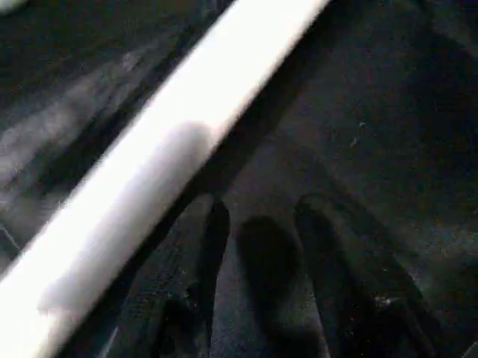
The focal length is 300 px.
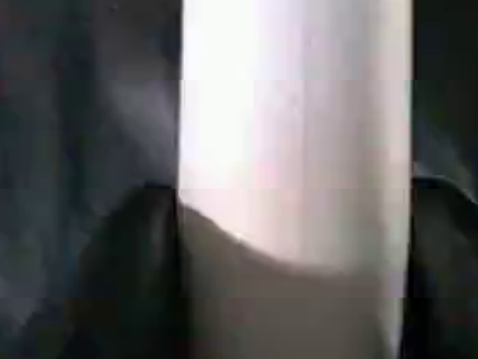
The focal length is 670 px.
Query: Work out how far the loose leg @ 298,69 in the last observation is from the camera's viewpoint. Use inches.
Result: About 3.5 inches
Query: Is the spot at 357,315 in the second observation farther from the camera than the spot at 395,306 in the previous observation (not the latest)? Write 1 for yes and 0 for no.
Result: 1
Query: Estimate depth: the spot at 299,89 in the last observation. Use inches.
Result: About 3.5 inches
